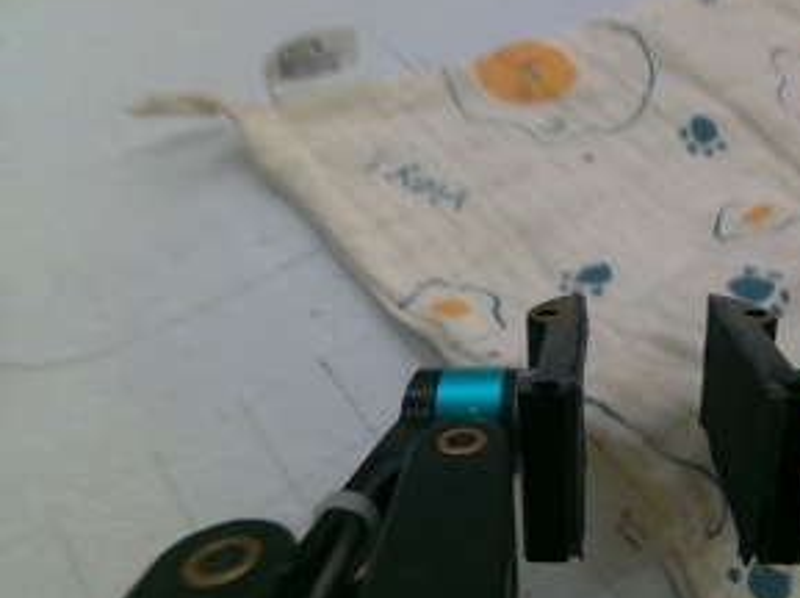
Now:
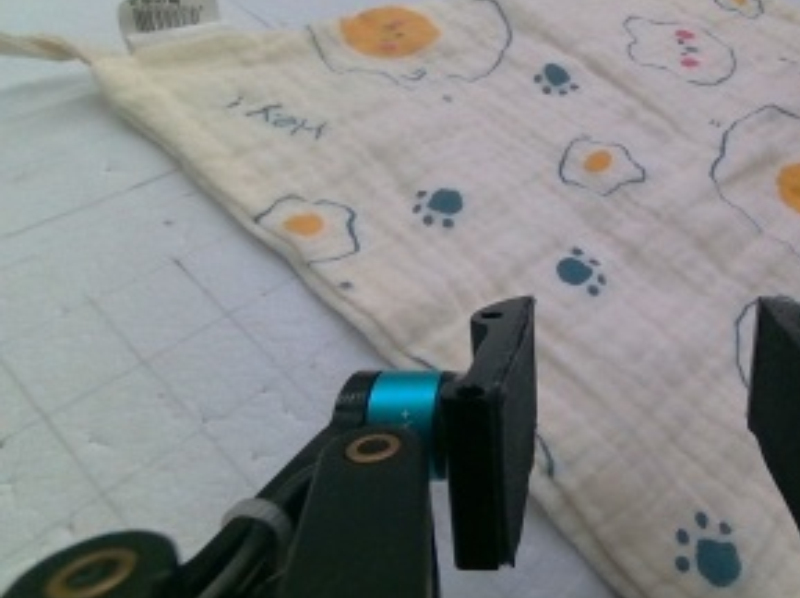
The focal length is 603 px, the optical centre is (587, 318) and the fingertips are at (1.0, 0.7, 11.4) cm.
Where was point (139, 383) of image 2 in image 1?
[290, 511]
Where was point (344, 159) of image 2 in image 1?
[486, 236]
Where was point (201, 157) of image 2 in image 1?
[345, 234]
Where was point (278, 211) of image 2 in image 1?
[423, 298]
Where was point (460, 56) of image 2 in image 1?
[601, 102]
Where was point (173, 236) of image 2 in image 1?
[320, 331]
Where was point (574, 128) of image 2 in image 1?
[723, 199]
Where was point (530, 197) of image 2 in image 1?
[677, 281]
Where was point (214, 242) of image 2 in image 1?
[360, 340]
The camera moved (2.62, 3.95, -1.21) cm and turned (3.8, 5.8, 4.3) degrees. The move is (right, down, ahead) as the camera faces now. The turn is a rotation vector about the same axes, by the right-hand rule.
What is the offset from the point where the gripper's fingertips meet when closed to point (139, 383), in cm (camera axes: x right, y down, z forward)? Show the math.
In image 1: (290, 511)
Lens distortion: small
Without the rotation = (290, 511) rotated by (-3.8, -5.8, -4.3) degrees = (219, 595)
Shift in y = 595 − 383 = 212 px
Pixels from centre = 595 − 318 = 277 px
Depth = (focal length × move down − pixels from centre × move ahead) ÷ shift = (603 × 3.95 − 277 × (-1.21)) ÷ 212 = (2381.85 − (-335.17)) ÷ 212 = 2717.02 ÷ 212 = 12.8 cm
Right of the camera = (x − centre x) × depth ÷ focal length = (139 − 587) × 12.8 ÷ 603 = -9.5 cm
Down from the camera = (y − centre y) × depth ÷ focal length = (383 − 318) × 12.8 ÷ 603 = 1.4 cm
Offset = (right, down, depth) − fingertips = (-9.5, 1.4, 12.8) − (1.0, 0.7, 11.4) = (-10.5, 0.7, 1.4) cm
Between the fingers? no
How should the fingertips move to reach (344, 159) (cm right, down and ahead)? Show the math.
In image 1: (486, 236)
Lens distortion: small
Without the rotation = (486, 236) rotated by (-3.8, -5.8, -4.3) degrees = (418, 285)
Shift in y = 285 − 159 = 126 px
Pixels from centre = 285 − 318 = -33 px
Depth = (focal length × move down − pixels from centre × move ahead) ÷ shift = (603 × 3.95 − (-33) × (-1.21)) ÷ 126 = (2381.85 − 39.93) ÷ 126 = 2341.92 ÷ 126 = 18.6 cm
Right of the camera = (x − centre x) × depth ÷ focal length = (344 − 587) × 18.6 ÷ 603 = -7.5 cm
Down from the camera = (y − centre y) × depth ÷ focal length = (159 − 318) × 18.6 ÷ 603 = -4.9 cm
Offset = (right, down, depth) − fingertips = (-7.5, -4.9, 18.6) − (1.0, 0.7, 11.4) = (-8.5, -5.6, 7.2) cm
Between the fingers? no
